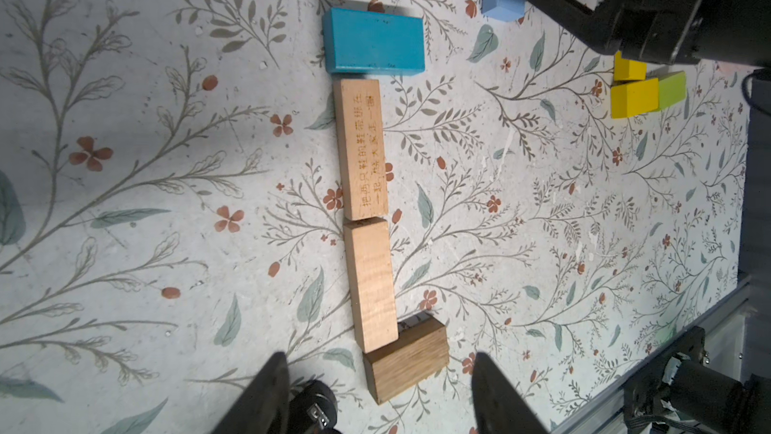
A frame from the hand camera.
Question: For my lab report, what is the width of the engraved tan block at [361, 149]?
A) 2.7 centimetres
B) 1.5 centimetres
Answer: A

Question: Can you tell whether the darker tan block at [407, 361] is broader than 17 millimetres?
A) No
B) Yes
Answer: B

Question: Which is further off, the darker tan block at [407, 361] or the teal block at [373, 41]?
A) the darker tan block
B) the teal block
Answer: A

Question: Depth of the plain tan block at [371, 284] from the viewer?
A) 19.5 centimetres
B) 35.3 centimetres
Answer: A

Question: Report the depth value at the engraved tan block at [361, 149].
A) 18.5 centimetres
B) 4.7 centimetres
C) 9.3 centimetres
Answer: A

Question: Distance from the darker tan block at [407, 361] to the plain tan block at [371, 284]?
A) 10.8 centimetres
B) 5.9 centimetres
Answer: B

